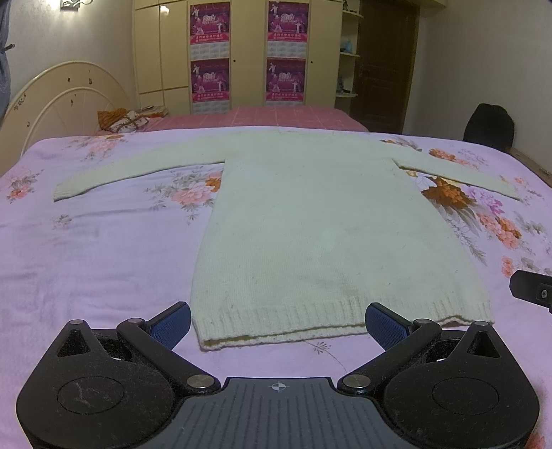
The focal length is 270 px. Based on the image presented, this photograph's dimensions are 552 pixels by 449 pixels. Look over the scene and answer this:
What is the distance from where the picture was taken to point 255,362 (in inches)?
6.48

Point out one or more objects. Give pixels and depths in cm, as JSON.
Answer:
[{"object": "brown door", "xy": [382, 61], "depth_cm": 261.9}, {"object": "cushion", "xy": [123, 122], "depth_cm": 171.0}, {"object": "pale cream knitted sweater", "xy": [314, 222], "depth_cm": 29.3}, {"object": "pink checked cover", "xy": [265, 117], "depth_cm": 184.3}, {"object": "floral bedspread", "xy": [100, 250], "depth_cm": 25.1}]

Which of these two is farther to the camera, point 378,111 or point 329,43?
point 378,111

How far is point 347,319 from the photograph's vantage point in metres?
0.191

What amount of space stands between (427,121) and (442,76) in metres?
0.651

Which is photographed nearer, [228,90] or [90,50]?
[90,50]

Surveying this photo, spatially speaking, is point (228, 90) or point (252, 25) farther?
point (228, 90)

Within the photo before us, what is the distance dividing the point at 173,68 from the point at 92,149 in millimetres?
2137

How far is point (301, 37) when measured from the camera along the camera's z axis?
2.116 meters

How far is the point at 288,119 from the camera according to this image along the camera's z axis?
5.925 ft

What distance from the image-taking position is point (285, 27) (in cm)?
204.0

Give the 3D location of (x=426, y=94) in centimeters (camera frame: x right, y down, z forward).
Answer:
(183.1, -163.0, 263.5)

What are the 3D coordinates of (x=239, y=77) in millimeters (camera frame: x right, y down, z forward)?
(-358, -1456, 2349)

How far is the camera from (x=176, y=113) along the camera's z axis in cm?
249.6

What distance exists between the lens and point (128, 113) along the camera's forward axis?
5.846 ft

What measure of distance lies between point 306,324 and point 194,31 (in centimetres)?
274.0

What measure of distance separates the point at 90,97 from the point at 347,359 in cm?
201.9

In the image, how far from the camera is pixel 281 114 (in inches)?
75.71
